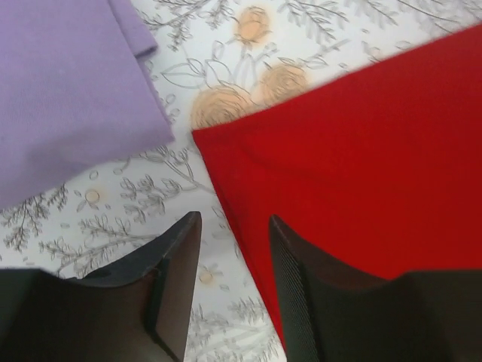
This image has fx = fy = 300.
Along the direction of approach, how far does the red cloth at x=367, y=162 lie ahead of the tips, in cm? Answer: 4.4
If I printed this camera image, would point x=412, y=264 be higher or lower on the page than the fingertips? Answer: lower
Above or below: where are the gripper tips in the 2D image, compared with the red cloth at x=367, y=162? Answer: below
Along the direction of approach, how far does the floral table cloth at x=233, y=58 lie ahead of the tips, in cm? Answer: 8.6
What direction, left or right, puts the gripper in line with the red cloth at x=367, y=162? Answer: right
